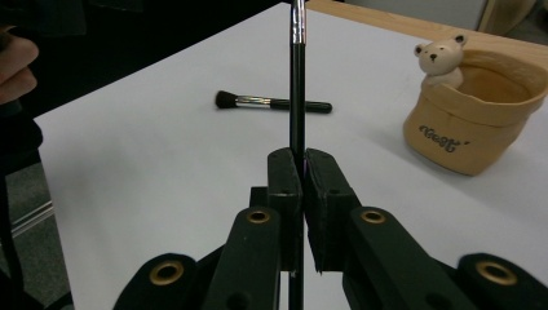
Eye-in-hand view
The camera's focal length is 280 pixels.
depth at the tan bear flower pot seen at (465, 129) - 20.6 cm.
